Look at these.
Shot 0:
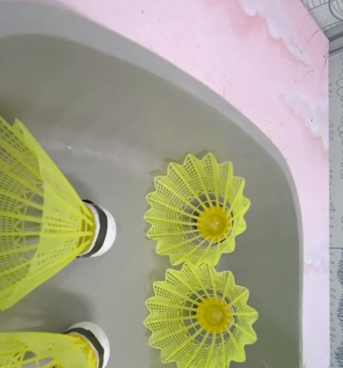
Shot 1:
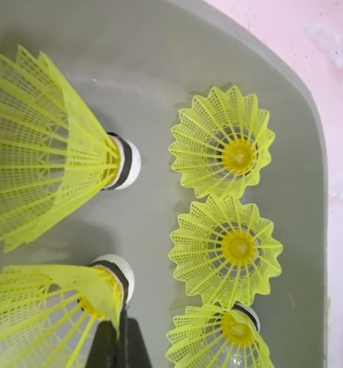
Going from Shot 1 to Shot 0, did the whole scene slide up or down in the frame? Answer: down
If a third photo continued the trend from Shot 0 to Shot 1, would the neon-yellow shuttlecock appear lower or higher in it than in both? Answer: higher
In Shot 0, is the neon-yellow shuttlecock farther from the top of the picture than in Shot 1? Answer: yes
